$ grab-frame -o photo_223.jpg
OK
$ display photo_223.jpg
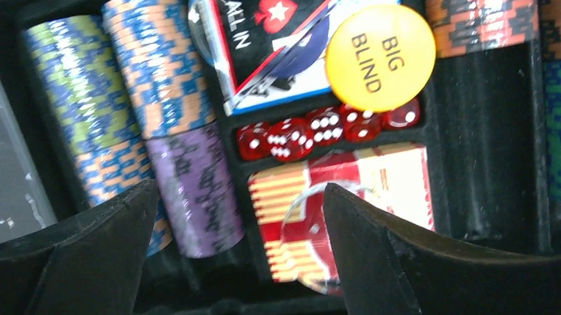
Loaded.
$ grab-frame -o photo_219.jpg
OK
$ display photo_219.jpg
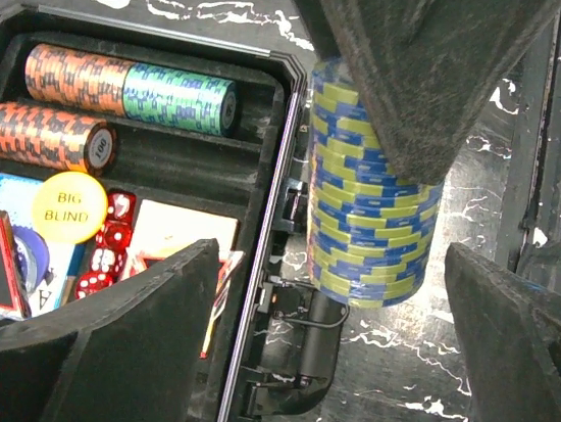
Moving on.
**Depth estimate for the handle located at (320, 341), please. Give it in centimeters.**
29.1 centimeters

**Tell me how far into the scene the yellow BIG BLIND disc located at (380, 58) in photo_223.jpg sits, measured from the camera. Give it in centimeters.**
14.6 centimeters

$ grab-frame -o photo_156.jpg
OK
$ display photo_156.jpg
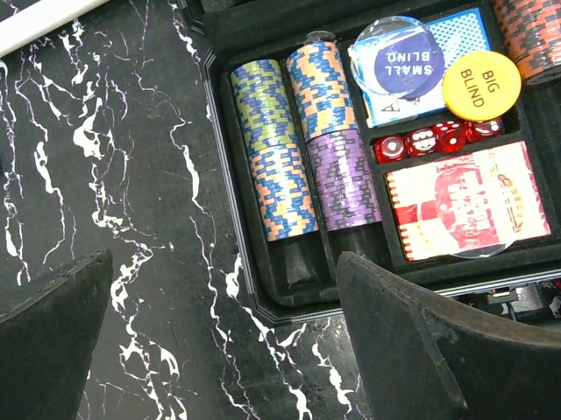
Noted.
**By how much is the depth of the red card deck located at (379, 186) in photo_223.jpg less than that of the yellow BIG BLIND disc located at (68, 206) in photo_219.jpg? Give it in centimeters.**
12.9 centimeters

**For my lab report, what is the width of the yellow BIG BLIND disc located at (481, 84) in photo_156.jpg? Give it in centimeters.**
5.1 centimeters

